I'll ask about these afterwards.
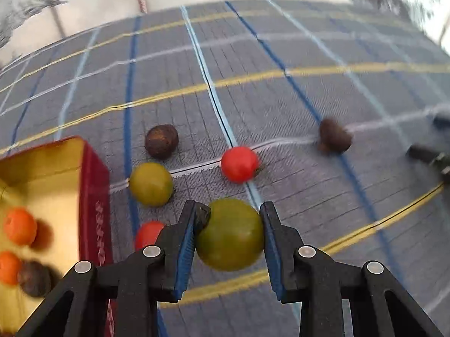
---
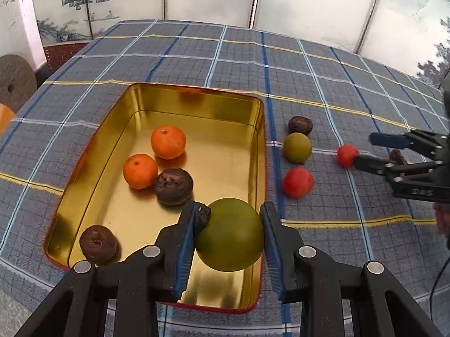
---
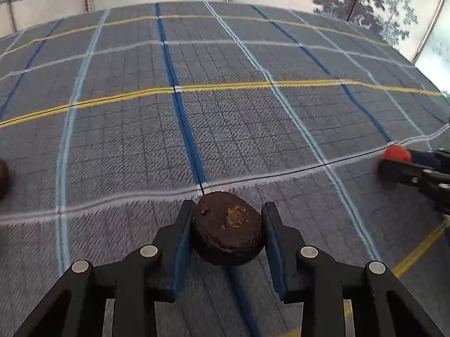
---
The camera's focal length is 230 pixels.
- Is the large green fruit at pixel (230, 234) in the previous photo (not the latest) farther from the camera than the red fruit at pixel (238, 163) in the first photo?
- No
